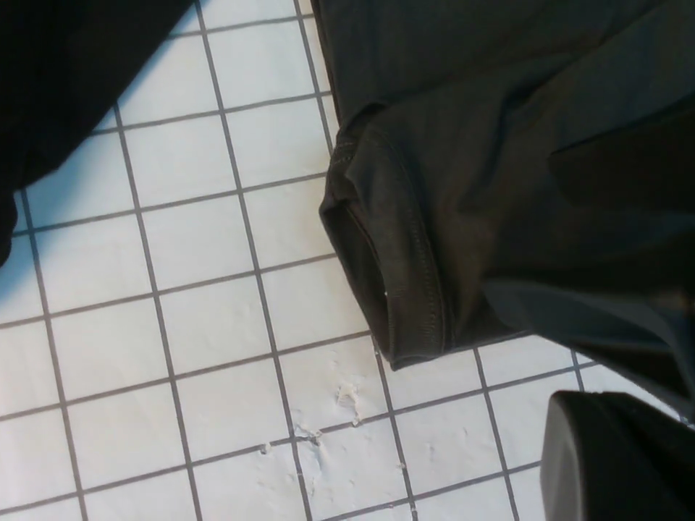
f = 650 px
relative depth the spot at pixel <438, 234> wrt the spot at pixel <590, 173>:
4.9 centimetres
the spot at pixel <136, 433> / the spot at pixel <119, 485> distance:
2.3 centimetres
closer to viewer the spot at pixel <18, 417> vs the spot at pixel <553, 313>:
The spot at pixel <553, 313>
camera depth of the spot at pixel <136, 433>:
29.4 centimetres
measured depth of the spot at pixel <487, 388>:
31.5 centimetres
the spot at pixel <119, 485> camera depth:
29.1 centimetres
